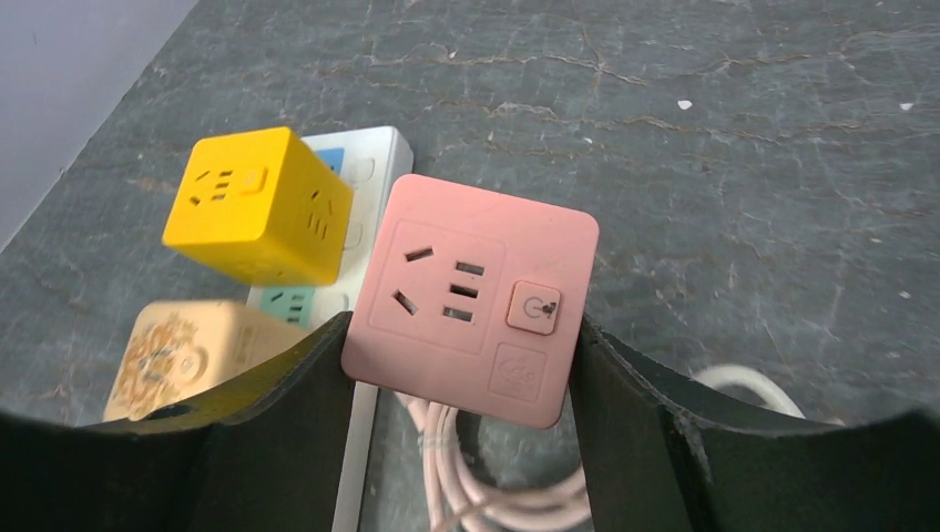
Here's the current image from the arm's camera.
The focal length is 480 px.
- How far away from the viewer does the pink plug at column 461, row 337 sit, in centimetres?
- I'd estimate 12.3 centimetres.
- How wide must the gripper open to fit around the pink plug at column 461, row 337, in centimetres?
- 5.7 centimetres wide.
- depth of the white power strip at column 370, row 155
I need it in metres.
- About 0.278 metres.
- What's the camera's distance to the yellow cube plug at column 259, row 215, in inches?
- Maybe 8.1 inches.
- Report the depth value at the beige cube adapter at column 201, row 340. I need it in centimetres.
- 19.0 centimetres from the camera.
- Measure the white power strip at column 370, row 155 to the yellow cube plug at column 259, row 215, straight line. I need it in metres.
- Just about 0.090 metres.
